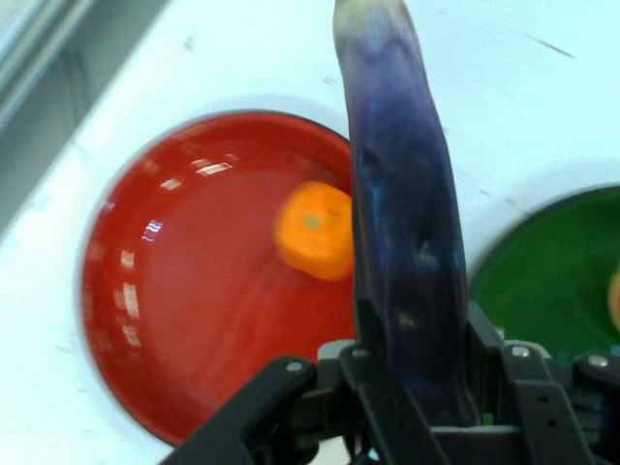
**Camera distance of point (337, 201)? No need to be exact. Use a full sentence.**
Point (337, 201) sits 391 mm from the camera.

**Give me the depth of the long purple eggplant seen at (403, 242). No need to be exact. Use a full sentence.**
Measured from the camera, the long purple eggplant seen at (403, 242) is 155 mm away.

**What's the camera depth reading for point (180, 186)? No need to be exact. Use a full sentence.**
The distance from the camera to point (180, 186) comes out to 462 mm.

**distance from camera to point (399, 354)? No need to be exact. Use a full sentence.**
From where the picture was taken, point (399, 354) is about 158 mm away.

